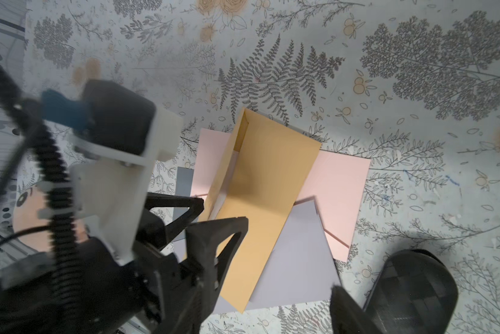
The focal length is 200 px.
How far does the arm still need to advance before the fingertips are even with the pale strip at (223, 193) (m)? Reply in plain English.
The approach-axis offset between the TCP and the pale strip at (223, 193) is 0.168 m.
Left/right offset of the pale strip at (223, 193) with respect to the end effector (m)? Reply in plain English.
Lining my fingers up with the pale strip at (223, 193) takes a sideways move of 0.058 m to the left.
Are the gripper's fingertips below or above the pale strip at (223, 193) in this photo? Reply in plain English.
The gripper's fingertips appear below the pale strip at (223, 193) in the photo.
